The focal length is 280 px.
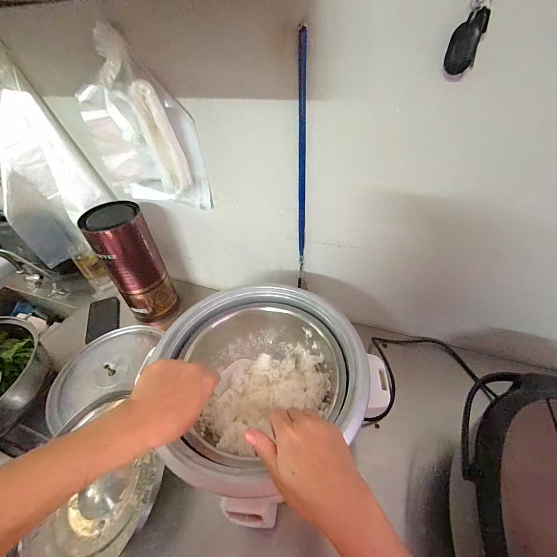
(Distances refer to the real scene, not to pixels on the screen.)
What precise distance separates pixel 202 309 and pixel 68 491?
0.302 meters

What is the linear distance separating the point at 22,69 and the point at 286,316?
0.781 m

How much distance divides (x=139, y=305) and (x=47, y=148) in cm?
45.2

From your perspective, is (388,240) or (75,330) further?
(75,330)

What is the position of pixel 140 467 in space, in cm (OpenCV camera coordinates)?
(-24.6, 33.6, 50.1)

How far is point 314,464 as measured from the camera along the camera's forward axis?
10.39 inches

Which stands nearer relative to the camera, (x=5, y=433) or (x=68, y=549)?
(x=68, y=549)

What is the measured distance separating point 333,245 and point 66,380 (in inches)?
28.66

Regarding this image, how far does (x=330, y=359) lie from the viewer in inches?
18.46

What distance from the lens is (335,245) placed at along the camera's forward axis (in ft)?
2.184

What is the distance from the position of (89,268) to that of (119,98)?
66.3 centimetres

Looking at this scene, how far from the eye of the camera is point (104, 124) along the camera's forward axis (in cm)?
59.1

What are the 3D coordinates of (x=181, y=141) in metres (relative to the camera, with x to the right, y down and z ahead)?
(-0.202, -0.284, 0.586)

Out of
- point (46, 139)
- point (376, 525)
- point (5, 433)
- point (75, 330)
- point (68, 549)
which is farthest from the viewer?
point (75, 330)

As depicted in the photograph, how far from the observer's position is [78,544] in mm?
449

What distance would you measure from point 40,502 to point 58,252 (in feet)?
2.791

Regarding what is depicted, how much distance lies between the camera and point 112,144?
2.033ft

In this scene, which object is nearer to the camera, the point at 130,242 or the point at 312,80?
the point at 312,80

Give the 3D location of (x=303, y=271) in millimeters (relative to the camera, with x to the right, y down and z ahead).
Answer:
(63, -18, 719)

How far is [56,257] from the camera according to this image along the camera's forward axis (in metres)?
0.878

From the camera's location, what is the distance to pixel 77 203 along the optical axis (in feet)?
2.526

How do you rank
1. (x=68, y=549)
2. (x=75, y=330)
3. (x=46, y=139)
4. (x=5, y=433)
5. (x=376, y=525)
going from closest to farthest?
(x=376, y=525), (x=68, y=549), (x=5, y=433), (x=46, y=139), (x=75, y=330)

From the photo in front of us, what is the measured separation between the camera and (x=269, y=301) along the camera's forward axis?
53.0cm
